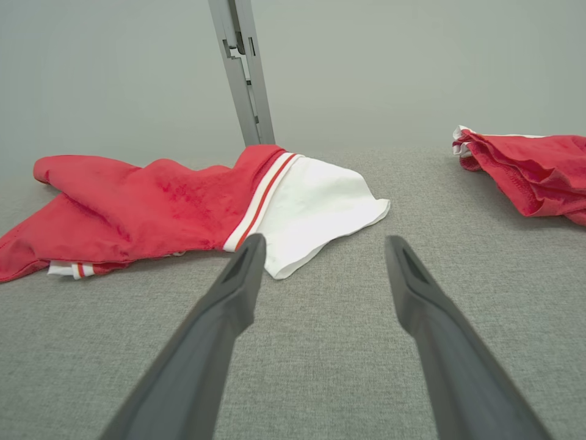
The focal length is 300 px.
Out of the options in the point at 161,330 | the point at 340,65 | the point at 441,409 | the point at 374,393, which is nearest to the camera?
the point at 441,409

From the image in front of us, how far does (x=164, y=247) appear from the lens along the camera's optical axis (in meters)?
0.251

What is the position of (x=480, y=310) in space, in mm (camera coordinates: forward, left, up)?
(189, -123, -60)

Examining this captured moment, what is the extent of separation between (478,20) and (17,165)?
119.3 cm

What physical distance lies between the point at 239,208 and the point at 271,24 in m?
0.519

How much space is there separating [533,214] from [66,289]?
38.7 centimetres

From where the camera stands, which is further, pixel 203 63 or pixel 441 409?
pixel 203 63

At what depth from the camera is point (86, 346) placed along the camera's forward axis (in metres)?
0.214

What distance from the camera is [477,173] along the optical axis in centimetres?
32.5

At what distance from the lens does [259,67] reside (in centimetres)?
66.2

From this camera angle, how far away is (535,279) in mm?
201

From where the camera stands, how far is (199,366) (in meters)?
0.065

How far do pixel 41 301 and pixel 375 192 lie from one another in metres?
0.313

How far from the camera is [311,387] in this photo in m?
0.171

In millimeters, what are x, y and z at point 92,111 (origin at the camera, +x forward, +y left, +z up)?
(750, 486, 263)

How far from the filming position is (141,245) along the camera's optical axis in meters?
0.250

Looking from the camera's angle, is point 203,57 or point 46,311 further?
point 203,57

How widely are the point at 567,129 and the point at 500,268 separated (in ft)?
2.317

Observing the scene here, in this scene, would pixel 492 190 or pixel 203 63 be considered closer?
pixel 492 190

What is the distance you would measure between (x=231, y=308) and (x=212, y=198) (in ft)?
0.698

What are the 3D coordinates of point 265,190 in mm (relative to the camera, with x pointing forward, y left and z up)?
(277, 25, 26)

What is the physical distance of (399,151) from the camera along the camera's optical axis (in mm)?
407

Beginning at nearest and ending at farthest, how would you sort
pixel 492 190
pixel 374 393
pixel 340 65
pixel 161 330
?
pixel 374 393 → pixel 161 330 → pixel 492 190 → pixel 340 65
